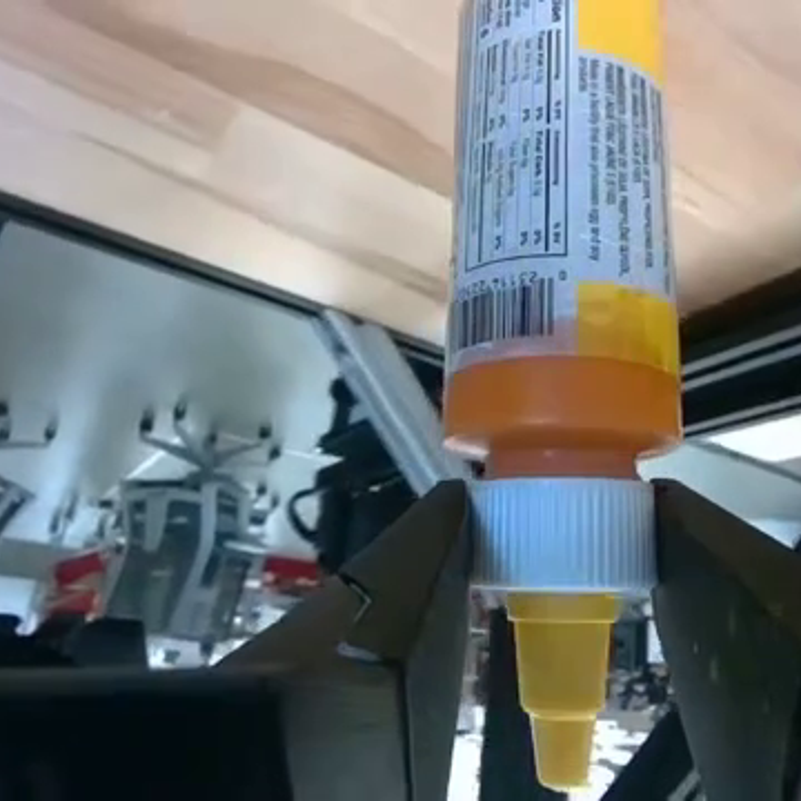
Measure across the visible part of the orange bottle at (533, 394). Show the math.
True span ≈ 3.3 cm
Opposite edges: (446, 394), (679, 394)
Span in the image = 679 − 446 = 233 px
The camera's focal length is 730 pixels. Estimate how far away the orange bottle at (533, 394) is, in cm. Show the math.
Distance = focal length × true span / span in the image = 730 × 3.3 / 233 = 10.3 cm
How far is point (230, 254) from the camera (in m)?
0.265
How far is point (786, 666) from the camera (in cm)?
6.9
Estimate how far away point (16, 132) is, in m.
0.209
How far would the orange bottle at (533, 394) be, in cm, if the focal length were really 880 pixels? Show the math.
Distance = focal length × true span / span in the image = 880 × 3.3 / 233 = 12.5 cm
